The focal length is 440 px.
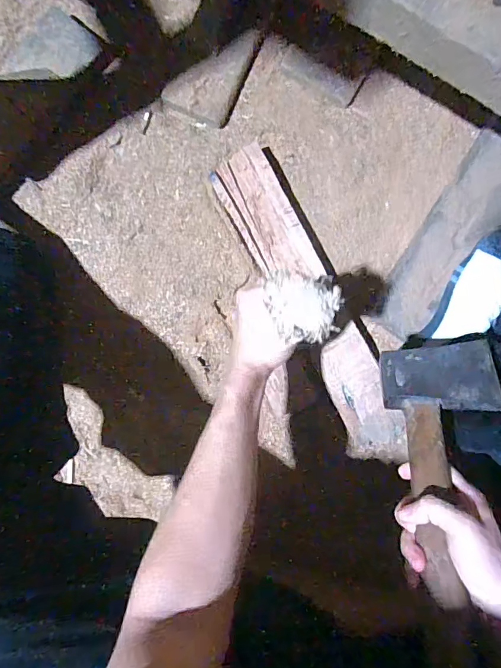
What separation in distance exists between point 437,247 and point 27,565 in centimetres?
58.6

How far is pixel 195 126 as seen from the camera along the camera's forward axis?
2.041 ft

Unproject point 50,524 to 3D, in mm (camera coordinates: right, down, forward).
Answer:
(-173, 166, 384)

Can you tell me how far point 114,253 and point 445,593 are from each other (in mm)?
539

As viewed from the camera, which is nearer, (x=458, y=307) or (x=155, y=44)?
(x=458, y=307)

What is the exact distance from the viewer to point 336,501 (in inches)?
23.90

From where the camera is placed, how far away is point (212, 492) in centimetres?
35.1

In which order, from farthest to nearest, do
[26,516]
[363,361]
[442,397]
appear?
[363,361]
[442,397]
[26,516]

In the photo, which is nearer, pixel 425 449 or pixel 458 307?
pixel 425 449

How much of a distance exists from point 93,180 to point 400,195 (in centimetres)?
43.1

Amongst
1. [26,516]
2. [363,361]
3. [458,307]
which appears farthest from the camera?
[363,361]

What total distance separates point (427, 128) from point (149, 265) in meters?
0.434

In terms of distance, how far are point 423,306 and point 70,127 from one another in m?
0.539

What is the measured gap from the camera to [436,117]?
617mm

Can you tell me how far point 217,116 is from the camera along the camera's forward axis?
24.52 inches

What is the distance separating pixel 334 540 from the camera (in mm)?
595

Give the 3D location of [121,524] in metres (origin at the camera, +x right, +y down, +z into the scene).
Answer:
(-0.125, 0.185, 0.429)

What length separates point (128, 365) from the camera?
64.2 centimetres

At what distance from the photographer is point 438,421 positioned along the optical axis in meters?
0.413

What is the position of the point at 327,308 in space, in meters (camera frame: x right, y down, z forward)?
(0.067, -0.022, 0.386)

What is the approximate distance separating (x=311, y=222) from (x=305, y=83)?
19.5 cm

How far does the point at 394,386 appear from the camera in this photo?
1.443 feet

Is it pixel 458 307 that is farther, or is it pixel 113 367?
pixel 113 367
